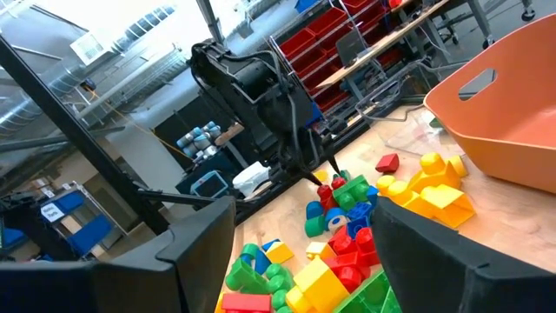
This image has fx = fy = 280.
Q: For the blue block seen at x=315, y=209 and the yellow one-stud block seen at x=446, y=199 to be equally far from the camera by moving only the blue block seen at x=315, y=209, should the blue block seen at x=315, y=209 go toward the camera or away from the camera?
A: toward the camera
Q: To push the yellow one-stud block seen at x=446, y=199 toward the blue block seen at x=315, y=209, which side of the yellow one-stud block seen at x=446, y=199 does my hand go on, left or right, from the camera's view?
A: right
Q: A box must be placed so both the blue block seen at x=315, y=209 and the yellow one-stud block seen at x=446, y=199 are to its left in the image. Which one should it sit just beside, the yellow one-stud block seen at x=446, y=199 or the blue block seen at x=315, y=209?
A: the yellow one-stud block
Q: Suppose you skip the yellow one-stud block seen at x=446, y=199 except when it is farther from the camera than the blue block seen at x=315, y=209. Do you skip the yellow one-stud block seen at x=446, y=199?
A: yes
